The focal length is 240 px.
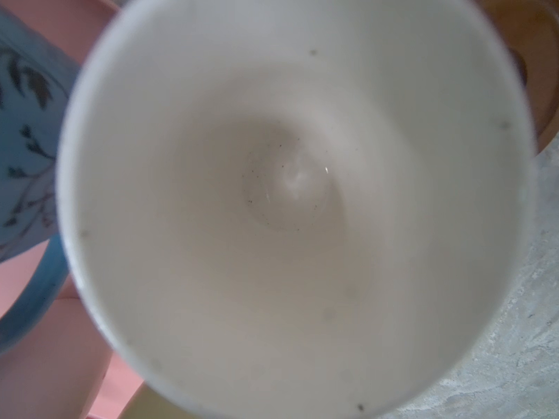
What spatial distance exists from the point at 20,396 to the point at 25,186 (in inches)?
4.07

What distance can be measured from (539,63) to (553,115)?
0.109 ft

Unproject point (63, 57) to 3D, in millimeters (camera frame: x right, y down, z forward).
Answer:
(-75, -50, 86)

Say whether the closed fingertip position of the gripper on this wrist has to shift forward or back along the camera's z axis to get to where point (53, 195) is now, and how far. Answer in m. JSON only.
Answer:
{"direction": "back", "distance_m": 0.020}

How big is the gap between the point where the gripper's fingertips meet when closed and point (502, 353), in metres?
0.251

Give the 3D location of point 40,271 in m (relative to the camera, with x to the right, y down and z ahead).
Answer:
(-0.117, 0.029, 0.114)

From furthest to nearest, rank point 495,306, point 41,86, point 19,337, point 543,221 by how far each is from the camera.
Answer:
point 543,221
point 19,337
point 41,86
point 495,306

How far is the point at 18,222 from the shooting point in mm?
63

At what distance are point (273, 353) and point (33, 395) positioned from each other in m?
0.129

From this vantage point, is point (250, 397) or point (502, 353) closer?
point (250, 397)

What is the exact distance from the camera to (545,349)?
0.701ft

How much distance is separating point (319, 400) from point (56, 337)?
6.28 inches

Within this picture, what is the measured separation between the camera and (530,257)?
192 mm

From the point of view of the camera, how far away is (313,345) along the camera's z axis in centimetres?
6.0

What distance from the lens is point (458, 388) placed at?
0.706 feet

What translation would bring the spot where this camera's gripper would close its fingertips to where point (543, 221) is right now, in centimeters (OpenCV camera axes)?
(21.0, -4.8, 9.5)

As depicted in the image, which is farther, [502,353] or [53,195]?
[502,353]

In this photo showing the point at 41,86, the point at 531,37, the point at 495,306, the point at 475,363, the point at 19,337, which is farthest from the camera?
the point at 475,363

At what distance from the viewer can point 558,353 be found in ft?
0.708

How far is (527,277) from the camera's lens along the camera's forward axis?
0.195 meters

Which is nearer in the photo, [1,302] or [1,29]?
[1,29]

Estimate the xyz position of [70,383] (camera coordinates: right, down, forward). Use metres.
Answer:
(-0.113, 0.087, 0.121)

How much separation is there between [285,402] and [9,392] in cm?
13.3

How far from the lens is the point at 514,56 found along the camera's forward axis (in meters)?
0.151

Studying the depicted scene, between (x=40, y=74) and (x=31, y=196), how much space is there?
0.104 ft

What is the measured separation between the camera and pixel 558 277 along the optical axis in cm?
19.8

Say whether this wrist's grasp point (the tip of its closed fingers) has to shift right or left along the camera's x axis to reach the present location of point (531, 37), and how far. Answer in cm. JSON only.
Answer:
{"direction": "right", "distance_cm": 15.2}
